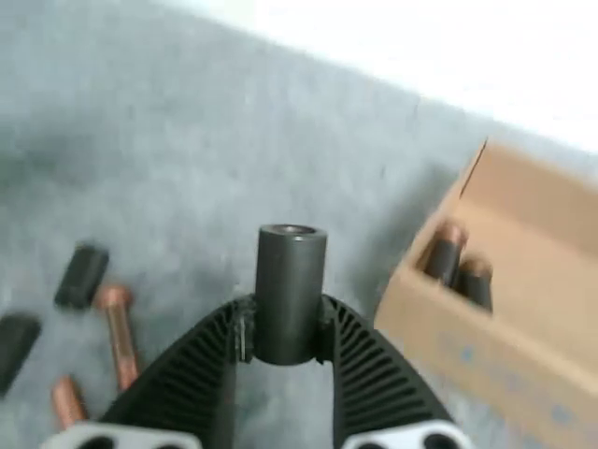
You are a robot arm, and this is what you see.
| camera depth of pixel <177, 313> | 219 mm. |
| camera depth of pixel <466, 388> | 206 mm. |
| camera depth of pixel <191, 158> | 310 mm. |
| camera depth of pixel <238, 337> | 110 mm. |
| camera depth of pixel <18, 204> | 256 mm. |
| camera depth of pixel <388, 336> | 219 mm. |
